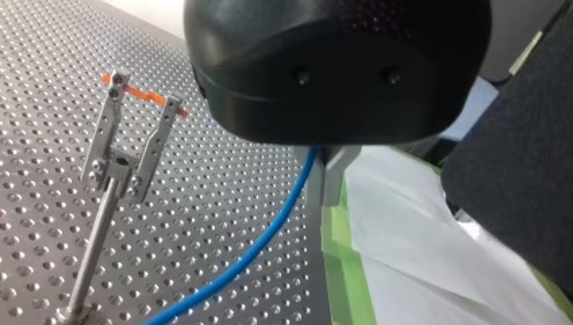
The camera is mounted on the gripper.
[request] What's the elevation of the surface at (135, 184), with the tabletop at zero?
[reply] around 115 millimetres
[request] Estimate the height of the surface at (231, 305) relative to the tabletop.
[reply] around 0 millimetres
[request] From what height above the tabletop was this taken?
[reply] around 245 millimetres
